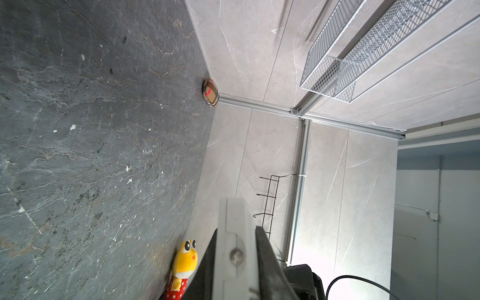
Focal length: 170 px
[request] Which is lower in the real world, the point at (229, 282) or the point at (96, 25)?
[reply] The point at (96, 25).
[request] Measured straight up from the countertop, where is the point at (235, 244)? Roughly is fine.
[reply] About 0.19 m.
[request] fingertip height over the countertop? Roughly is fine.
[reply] About 0.19 m.
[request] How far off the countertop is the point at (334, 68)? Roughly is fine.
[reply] About 0.37 m.
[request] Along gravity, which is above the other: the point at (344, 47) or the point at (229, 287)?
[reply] The point at (344, 47).
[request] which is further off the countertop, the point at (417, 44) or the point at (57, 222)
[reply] The point at (417, 44).
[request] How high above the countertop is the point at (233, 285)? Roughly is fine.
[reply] About 0.19 m.
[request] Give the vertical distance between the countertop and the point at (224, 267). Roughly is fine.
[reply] About 0.19 m.
